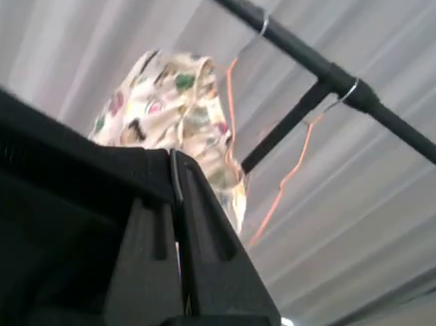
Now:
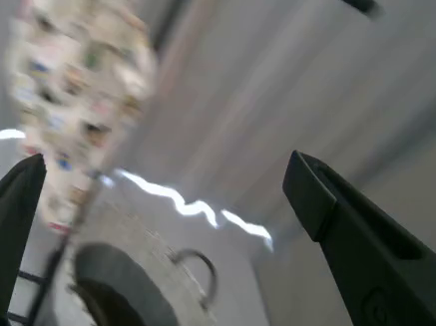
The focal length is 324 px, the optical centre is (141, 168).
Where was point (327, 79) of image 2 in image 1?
[381, 182]
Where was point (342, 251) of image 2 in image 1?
on the gripper
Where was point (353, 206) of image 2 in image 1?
on the gripper
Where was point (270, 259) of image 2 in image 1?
out of view
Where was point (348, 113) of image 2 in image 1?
[399, 218]
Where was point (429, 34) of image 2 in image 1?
out of view
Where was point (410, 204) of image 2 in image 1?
out of view
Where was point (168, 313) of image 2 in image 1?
out of view
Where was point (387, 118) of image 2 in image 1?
out of view
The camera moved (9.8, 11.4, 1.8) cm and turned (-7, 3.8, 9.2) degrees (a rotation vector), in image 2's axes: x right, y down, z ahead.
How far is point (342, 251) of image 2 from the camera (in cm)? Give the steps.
Same point in image 1: it moves with the camera, so can't triangulate
Estimated depth ≈ 13.8 cm
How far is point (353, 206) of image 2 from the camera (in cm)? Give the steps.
Same point in image 1: it moves with the camera, so can't triangulate
Estimated depth ≈ 14.0 cm
